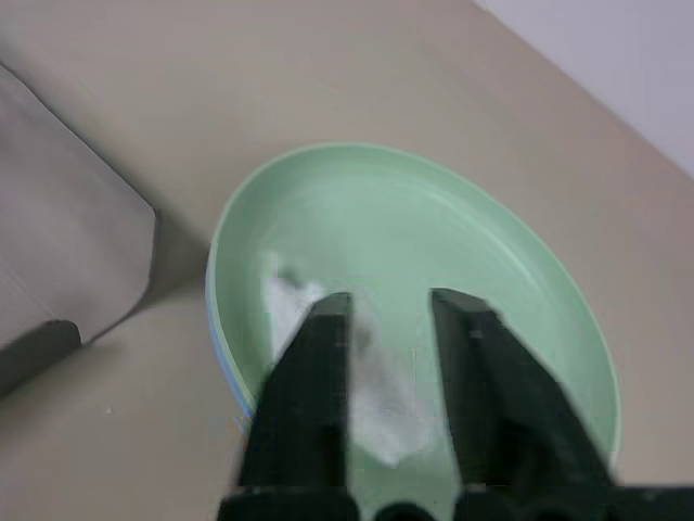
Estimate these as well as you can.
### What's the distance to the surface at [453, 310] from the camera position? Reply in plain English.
The camera sees the surface at [453, 310] at a depth of 85 mm.

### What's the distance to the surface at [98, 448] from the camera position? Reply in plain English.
The camera sees the surface at [98, 448] at a depth of 135 mm.

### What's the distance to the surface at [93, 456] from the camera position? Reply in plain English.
The camera sees the surface at [93, 456] at a depth of 133 mm.

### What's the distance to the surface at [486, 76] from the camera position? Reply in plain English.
The camera sees the surface at [486, 76] at a depth of 433 mm.

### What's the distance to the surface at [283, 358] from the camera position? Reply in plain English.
The camera sees the surface at [283, 358] at a depth of 72 mm.

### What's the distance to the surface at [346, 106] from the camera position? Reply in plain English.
The camera sees the surface at [346, 106] at a depth of 302 mm.

